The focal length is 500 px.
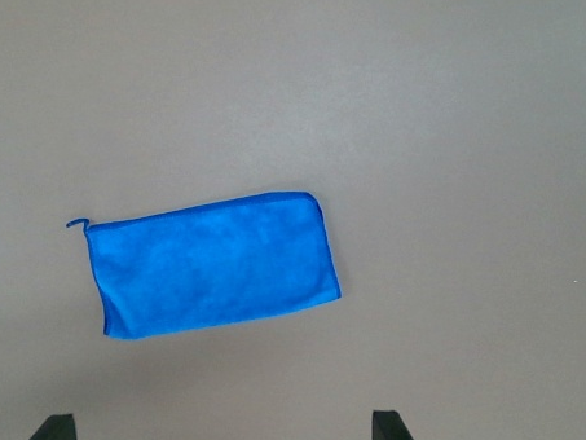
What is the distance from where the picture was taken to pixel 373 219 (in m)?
0.627

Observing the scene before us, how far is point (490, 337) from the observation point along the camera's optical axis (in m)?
0.652

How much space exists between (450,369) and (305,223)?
268 mm

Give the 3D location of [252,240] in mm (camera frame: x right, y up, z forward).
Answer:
(-50, -25, 613)

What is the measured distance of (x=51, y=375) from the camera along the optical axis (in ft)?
1.978

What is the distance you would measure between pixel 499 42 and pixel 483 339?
1.208 feet

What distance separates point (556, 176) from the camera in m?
0.644

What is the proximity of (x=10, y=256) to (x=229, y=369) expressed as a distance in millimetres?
304

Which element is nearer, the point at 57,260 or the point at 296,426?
the point at 57,260

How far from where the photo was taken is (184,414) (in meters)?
0.622

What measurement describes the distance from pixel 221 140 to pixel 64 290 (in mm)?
269

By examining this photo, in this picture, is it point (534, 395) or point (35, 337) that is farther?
point (534, 395)

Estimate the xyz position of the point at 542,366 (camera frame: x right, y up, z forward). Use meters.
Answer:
(0.322, -0.191, 0.661)

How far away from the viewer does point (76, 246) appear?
0.595 meters

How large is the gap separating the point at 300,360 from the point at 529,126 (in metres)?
0.405

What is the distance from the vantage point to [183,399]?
24.44 inches

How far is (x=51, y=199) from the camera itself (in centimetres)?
58.8

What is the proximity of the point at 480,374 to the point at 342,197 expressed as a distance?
0.961ft

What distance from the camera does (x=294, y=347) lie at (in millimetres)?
629

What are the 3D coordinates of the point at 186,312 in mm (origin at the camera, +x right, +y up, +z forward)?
(-132, -115, 612)

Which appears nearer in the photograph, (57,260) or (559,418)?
(57,260)
